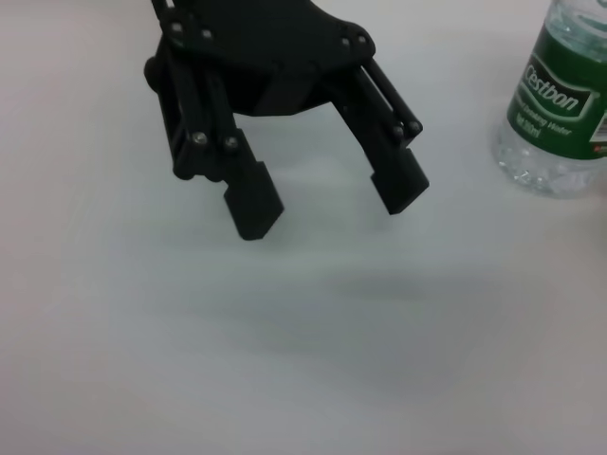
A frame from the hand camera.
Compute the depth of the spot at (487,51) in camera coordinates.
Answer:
approx. 17.2 inches
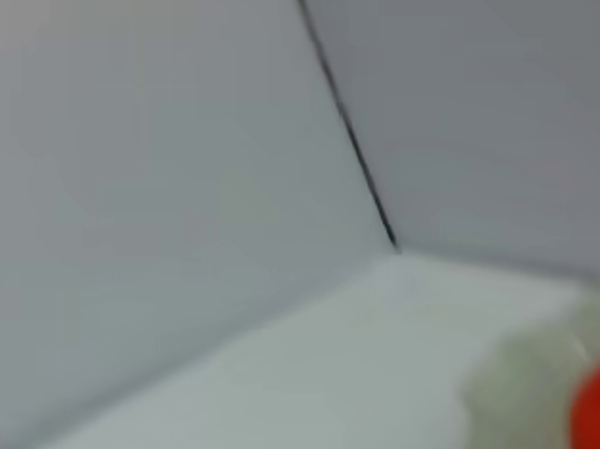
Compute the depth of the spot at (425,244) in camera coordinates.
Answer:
approx. 40.1 inches
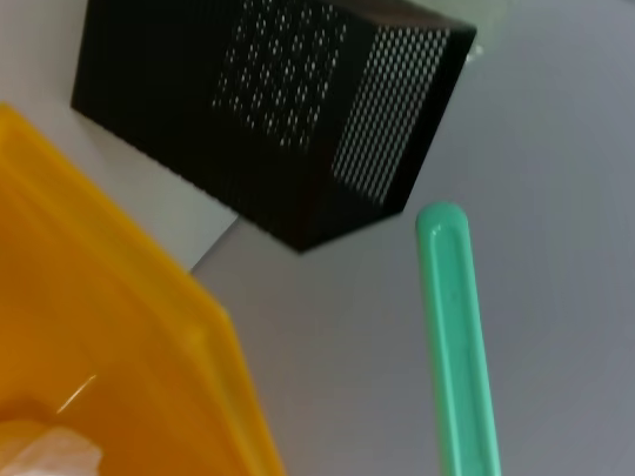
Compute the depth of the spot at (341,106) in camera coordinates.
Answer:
approx. 7.9 inches
